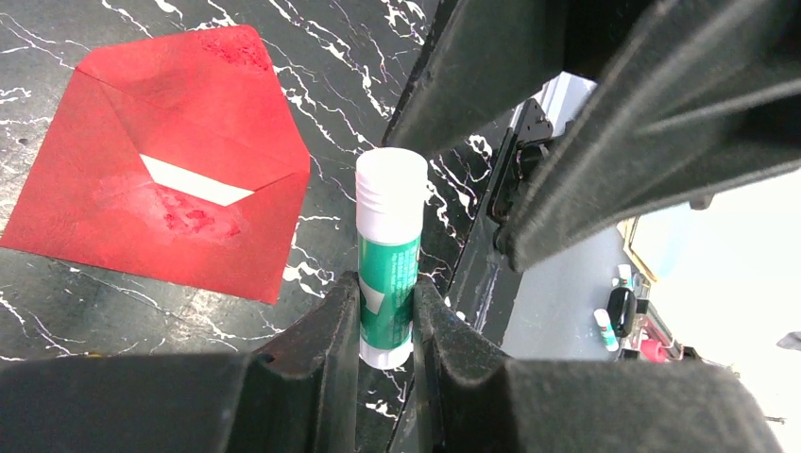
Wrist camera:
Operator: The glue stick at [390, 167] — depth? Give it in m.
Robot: Its depth is about 0.109 m.
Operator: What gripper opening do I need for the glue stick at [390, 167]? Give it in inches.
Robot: Something like 0.7 in.
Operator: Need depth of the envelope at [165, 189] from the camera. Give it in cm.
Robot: It's roughly 26.9 cm from the lens.
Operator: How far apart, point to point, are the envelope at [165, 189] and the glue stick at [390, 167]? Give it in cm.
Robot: It's about 22.0 cm.
